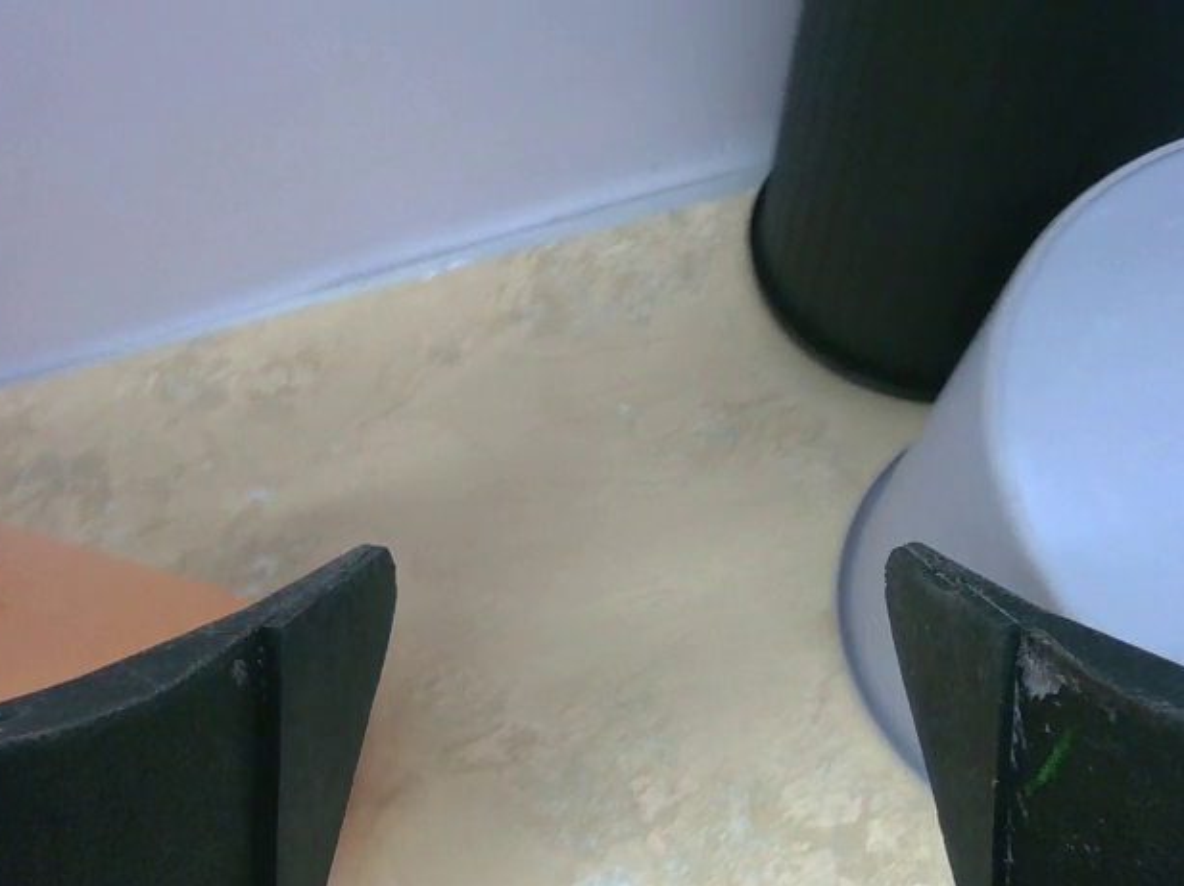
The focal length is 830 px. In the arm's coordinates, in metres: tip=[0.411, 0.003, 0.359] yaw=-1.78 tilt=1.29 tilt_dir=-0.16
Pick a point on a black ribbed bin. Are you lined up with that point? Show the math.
Black ribbed bin: pixel (973, 104)
Going straight down, the gripper lands at: (751, 731)
Error right in the picture ≈ 0.115 m
Error up in the picture ≈ 0.224 m
Picture right, in the arm's axes = (cos(yaw), sin(yaw)) = (cos(-1.78), sin(-1.78)) = (-0.208, -0.978)
Picture up, in the arm's axes = (-sin(yaw), cos(yaw)) = (0.978, -0.208)
Move = error right × picture right + error up × picture up = 0.115 × (-0.208, -0.978) + 0.224 × (0.978, -0.208) = (0.195, -0.159) m
Target = tip + move = (0.411, 0.003) + (0.195, -0.159) = (0.606, -0.156) m
Distance to move = √(0.195² + (-0.159)²) = 0.252 m
Lined up (within 0.02 m)? 0.252 ≥ 0.02, so no
